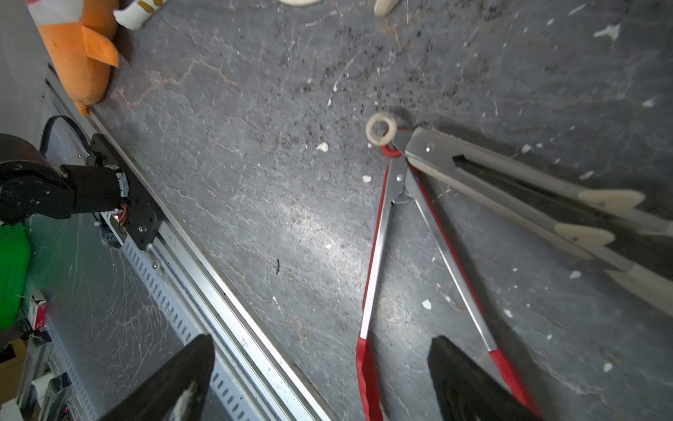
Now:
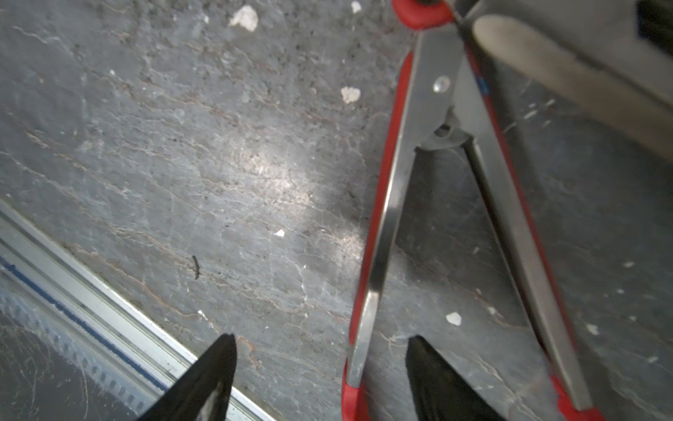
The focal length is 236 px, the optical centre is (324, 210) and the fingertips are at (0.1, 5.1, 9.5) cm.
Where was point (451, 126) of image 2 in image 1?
[405, 194]
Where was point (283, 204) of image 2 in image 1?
[331, 230]
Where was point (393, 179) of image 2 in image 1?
[382, 215]
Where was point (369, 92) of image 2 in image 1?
[375, 178]
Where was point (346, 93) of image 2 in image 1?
[365, 178]
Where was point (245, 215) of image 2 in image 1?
[310, 235]
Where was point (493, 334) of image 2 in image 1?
[451, 316]
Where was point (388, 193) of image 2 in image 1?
[380, 222]
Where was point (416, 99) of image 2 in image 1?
[390, 182]
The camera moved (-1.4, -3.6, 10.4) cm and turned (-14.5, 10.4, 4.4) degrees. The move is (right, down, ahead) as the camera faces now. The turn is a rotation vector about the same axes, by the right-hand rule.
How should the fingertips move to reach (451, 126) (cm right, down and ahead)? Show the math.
In image 1: (405, 194)
Lens distortion: small
With the camera's turn undone = (405, 194) rotated by (14.5, -10.4, -4.4) degrees = (358, 129)
Parallax in x = 358 - 451 = -93 px
Pixels from centre = 358 - 324 = 34 px
Depth = (focal length · move right - pixels from centre · move ahead) / parallax = (236 · (-1.4) - 34 · 10.4) / (-93) = (-330.4 - 353.6) / (-93) = -684 / (-93) = 7.4 cm
Right of the camera = (x - centre x) · depth / focal length = (451 - 324) · 7.4 / 236 = 4.0 cm
Down from the camera = (y - centre y) · depth / focal length = (126 - 210) · 7.4 / 236 = -2.6 cm
From the fingertips = (right, down, depth) - fingertips = (4.0, -2.6, 7.4) - (0.1, 5.1, 9.5) = (3.9, -7.7, -2.1) cm
Would closing now pinch that exact spot? no
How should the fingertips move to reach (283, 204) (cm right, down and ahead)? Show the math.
In image 1: (331, 230)
Lens distortion: small, but non-square pixels can throw off triangulation
Depth ≈ 12.1 cm
Right of the camera = (x - centre x) · depth / focal length = (283 - 324) · 12.1 / 236 = -2.1 cm
Down from the camera = (y - centre y) · depth / focal length = (204 - 210) · 12.1 / 236 = -0.3 cm
From the fingertips = (right, down, depth) - fingertips = (-2.1, -0.3, 12.1) - (0.1, 5.1, 9.5) = (-2.2, -5.4, 2.6) cm
Would closing now pinch that exact spot? no
